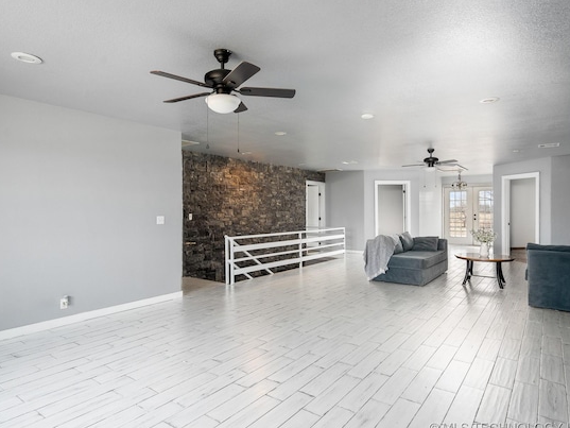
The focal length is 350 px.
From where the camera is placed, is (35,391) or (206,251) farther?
(206,251)

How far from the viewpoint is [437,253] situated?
6752 mm

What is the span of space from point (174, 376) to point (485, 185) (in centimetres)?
1241

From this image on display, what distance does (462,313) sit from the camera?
4346 mm

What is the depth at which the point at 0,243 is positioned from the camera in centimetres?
359

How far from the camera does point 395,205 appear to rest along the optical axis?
12057 millimetres

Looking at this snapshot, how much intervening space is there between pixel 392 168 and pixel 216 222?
213 inches

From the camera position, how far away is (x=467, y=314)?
170 inches

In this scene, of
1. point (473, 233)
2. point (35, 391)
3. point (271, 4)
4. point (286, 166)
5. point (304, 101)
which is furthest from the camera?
point (286, 166)

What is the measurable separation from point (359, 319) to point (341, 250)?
5789 millimetres

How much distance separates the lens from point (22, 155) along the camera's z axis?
3.74m

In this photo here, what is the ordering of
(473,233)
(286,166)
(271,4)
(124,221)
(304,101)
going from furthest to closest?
(286,166), (473,233), (124,221), (304,101), (271,4)

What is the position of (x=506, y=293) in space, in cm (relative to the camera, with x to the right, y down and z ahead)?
(340, 122, 540)

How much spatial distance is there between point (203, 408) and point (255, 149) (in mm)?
5145

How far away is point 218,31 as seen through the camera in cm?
232

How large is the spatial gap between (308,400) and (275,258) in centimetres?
674

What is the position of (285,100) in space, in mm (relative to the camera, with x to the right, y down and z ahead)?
(0, -1221, 3774)

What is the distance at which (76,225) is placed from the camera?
13.6 feet

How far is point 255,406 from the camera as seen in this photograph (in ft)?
7.61

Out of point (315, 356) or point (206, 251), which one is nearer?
point (315, 356)

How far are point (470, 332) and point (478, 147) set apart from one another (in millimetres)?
4131

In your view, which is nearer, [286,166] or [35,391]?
[35,391]

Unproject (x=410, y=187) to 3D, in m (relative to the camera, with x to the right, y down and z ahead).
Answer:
(3.82, -0.81, 10.71)
